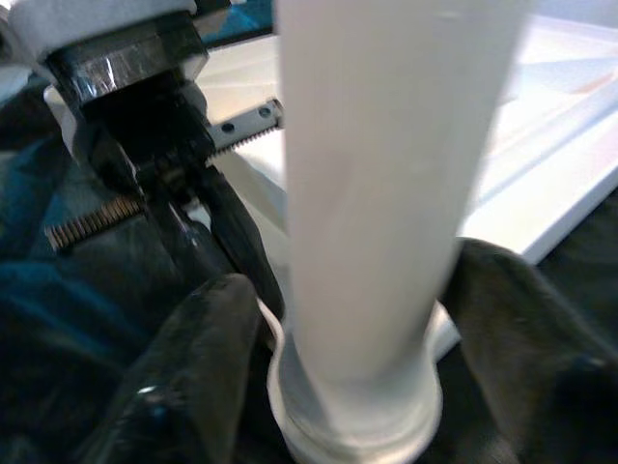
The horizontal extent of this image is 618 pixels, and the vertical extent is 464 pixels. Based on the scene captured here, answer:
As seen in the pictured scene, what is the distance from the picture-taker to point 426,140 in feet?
0.200

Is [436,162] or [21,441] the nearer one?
[436,162]

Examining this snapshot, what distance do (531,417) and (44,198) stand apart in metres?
0.265

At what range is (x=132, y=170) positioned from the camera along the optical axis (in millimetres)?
126

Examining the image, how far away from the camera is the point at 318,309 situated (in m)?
0.083

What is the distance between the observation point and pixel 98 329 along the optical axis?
0.182 m

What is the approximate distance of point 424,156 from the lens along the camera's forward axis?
2.45 inches

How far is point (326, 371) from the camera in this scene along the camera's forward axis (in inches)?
3.68

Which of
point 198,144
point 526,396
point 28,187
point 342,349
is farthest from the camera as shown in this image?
point 28,187

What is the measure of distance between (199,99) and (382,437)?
12.5 centimetres

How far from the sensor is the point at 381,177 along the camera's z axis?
6.3 centimetres

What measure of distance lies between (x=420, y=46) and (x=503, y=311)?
1.90 inches

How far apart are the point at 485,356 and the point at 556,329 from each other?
14 mm

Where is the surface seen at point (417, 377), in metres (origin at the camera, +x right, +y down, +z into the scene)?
(0.028, 0.038, 0.100)

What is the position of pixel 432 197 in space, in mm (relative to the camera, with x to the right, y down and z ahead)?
(21, -5, 67)

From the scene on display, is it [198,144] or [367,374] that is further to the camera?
[198,144]

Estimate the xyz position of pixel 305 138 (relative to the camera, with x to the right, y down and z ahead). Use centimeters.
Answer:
(-0.1, -1.5, 6.6)

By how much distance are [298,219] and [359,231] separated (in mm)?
12

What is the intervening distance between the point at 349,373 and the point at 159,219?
8.7cm

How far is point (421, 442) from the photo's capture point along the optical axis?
0.339 feet

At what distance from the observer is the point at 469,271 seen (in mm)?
82

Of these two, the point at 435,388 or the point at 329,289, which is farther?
the point at 435,388

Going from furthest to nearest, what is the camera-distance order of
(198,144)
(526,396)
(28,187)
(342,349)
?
(28,187), (198,144), (342,349), (526,396)
